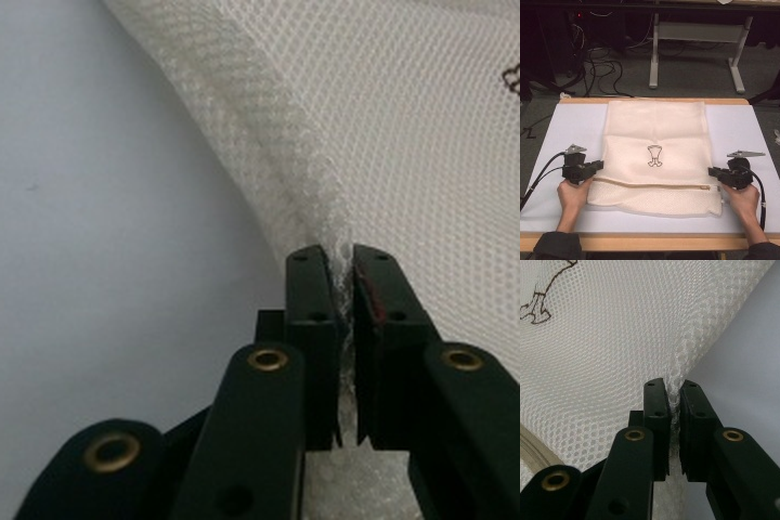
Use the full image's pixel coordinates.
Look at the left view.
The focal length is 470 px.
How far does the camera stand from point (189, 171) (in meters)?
0.162

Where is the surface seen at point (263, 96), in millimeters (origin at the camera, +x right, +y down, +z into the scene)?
(1, -43, 124)

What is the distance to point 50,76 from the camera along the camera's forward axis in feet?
0.548

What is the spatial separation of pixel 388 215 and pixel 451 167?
0.039 m

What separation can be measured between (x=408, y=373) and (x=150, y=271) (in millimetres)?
86

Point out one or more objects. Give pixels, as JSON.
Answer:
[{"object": "mesh", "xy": [395, 131]}]

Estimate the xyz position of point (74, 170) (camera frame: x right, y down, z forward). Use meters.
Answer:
(-0.058, -0.028, 0.151)

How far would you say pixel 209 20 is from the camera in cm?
13.6

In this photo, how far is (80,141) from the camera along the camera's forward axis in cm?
15.7

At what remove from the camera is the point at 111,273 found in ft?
0.451

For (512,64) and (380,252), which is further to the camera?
(512,64)

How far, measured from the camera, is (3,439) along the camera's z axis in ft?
0.369

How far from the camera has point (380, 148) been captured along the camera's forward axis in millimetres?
177

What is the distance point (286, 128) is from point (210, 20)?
0.145ft

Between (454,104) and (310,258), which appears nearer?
(310,258)

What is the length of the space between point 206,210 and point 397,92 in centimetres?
9.5

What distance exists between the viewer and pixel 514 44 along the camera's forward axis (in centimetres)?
20.7

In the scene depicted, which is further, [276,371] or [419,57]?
[419,57]
